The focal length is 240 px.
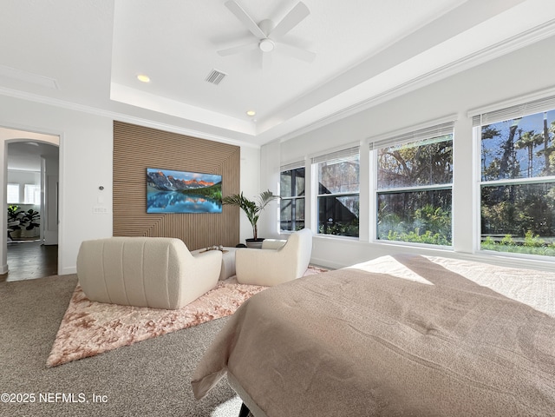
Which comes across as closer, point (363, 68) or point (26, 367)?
point (26, 367)

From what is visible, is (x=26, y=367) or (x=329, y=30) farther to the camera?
(x=329, y=30)

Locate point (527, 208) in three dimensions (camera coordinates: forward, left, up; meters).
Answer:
(2.43, -2.54, 0.00)

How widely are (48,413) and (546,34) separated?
455 centimetres

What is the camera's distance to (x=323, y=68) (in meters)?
3.12

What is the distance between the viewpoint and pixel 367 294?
106cm

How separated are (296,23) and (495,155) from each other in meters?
2.54

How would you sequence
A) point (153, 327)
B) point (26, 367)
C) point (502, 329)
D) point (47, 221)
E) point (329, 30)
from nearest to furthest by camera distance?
point (502, 329), point (26, 367), point (153, 327), point (329, 30), point (47, 221)

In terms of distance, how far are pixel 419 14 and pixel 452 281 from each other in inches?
96.8

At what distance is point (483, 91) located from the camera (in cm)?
262

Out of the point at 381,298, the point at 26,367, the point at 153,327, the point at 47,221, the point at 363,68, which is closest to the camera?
the point at 381,298

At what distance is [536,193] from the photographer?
238cm

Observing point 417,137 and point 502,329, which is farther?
point 417,137

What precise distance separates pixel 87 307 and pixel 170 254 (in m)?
1.09

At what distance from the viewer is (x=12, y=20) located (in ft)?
6.87

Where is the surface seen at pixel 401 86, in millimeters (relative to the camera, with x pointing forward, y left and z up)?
(3117, -1612, 1589)

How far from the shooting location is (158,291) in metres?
2.28

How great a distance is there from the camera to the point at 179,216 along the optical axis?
15.6 ft

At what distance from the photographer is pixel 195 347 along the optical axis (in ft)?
5.83

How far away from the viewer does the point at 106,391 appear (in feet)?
4.42

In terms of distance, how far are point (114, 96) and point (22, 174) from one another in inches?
376

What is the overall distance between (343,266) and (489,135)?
258cm

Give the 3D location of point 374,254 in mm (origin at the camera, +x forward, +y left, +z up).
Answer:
(3637, -1471, -693)
